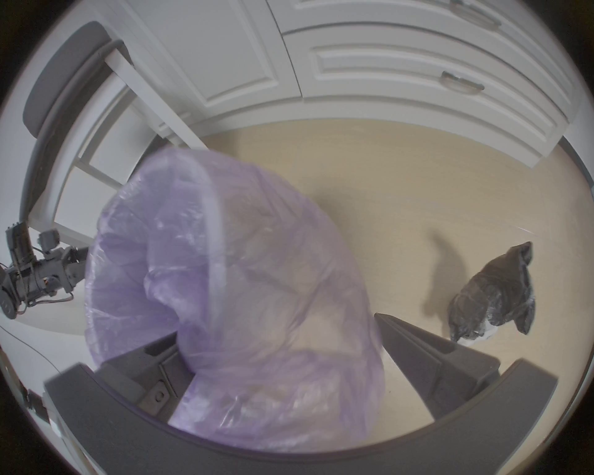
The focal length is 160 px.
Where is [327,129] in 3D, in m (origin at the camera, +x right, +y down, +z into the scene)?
(0.087, -0.308, 0.400)

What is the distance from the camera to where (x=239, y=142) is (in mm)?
494

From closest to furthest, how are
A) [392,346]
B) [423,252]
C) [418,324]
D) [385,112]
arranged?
1. [392,346]
2. [418,324]
3. [423,252]
4. [385,112]

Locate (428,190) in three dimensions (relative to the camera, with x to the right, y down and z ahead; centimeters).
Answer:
(27.7, -9.9, 27.1)

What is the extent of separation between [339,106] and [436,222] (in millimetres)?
384

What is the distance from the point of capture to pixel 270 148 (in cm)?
43.4

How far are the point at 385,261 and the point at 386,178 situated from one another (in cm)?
18.0

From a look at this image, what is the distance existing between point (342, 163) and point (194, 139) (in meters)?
0.328

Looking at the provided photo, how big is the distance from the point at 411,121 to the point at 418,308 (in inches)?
18.21

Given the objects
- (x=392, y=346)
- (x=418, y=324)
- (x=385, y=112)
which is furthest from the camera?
(x=385, y=112)

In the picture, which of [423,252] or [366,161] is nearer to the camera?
[423,252]

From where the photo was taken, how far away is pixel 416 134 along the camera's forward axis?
317mm

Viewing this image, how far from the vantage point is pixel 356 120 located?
38.3 centimetres

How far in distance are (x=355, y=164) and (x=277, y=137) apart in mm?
264

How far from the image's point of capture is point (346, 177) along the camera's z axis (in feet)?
1.098

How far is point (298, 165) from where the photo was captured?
1.254 feet

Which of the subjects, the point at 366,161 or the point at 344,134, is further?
the point at 344,134

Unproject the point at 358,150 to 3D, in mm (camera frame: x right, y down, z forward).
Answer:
(149, -213, 349)

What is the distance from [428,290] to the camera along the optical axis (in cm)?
22.2

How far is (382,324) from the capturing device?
3.08 inches

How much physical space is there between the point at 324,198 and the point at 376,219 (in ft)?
0.373

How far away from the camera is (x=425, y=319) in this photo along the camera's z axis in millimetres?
208

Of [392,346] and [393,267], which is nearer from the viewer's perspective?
[392,346]
